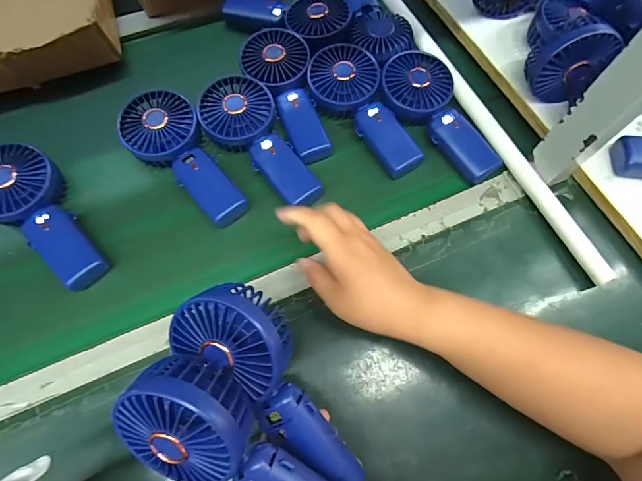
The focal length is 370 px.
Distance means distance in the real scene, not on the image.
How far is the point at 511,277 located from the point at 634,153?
18.0 cm

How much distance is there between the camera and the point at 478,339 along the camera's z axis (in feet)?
0.936

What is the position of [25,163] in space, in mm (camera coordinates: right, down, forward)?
(-314, -82, 397)

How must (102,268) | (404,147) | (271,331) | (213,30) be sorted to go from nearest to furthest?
(271,331) < (102,268) < (404,147) < (213,30)

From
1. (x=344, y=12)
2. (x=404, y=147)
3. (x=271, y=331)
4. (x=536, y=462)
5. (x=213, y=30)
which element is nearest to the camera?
(x=271, y=331)

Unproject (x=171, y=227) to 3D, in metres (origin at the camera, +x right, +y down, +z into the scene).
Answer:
(-0.177, -0.015, 0.440)

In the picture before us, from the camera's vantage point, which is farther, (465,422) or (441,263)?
(441,263)

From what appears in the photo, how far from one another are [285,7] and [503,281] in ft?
1.467

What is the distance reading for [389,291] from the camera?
0.963 ft

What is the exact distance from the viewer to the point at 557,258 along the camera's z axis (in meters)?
0.403

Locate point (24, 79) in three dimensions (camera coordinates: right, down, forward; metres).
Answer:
(-0.366, -0.199, 0.462)

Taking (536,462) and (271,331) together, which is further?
(536,462)

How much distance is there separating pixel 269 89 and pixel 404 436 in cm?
40.1

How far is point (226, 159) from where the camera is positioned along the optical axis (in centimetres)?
45.4

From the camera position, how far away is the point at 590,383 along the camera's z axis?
268 mm

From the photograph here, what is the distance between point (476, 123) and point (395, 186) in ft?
0.405

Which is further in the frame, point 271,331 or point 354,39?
point 354,39

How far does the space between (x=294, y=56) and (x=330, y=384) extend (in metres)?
0.383

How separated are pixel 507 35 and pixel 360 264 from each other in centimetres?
40.6

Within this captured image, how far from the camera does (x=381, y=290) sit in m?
0.294

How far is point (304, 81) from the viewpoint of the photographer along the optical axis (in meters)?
0.454

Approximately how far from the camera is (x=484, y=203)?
0.430 meters

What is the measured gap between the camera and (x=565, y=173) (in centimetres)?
43.2
